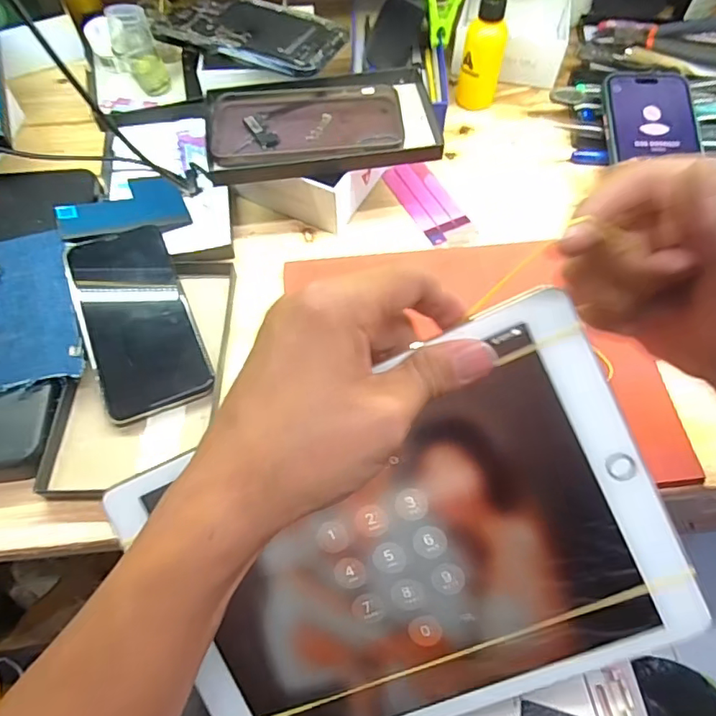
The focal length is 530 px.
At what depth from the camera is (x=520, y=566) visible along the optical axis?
0.24m

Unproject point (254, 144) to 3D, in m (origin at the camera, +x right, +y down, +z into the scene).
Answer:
(-0.078, -0.162, 0.405)

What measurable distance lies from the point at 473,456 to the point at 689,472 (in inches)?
6.92

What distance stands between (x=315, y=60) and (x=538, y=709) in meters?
0.51

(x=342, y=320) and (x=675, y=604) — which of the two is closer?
(x=342, y=320)

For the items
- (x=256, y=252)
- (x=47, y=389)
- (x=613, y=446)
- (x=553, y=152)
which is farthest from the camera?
(x=553, y=152)

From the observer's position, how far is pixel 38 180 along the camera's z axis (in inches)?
16.89

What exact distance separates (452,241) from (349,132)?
0.12 metres

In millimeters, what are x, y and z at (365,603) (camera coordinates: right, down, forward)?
(4, 117, 254)

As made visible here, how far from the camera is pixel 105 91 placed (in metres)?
0.51

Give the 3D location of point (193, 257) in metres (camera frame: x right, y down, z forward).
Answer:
(-0.120, -0.073, 0.391)

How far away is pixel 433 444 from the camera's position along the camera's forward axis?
23.9cm

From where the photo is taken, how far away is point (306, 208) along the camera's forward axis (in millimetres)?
416

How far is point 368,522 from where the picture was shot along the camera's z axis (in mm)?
249

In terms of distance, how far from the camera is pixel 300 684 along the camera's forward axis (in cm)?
26.4

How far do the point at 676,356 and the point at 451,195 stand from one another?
9.66 inches

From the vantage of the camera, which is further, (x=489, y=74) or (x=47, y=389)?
(x=489, y=74)

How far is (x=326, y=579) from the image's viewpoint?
254 millimetres

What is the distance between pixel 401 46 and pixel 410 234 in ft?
0.71

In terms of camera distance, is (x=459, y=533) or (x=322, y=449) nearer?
(x=322, y=449)

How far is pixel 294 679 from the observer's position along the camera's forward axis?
10.39 inches

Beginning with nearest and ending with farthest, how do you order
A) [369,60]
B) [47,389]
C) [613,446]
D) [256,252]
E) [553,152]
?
1. [613,446]
2. [47,389]
3. [256,252]
4. [553,152]
5. [369,60]

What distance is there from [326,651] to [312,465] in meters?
0.13
